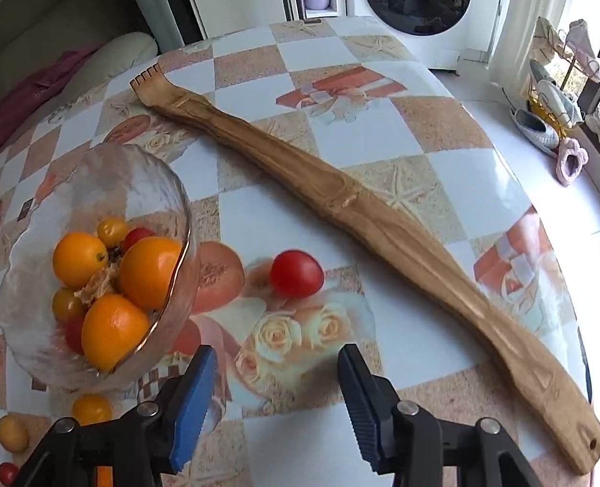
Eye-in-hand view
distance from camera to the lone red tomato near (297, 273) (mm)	126
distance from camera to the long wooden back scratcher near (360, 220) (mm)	144
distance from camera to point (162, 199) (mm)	154
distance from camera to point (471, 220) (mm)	148
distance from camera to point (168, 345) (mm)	112
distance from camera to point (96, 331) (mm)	102
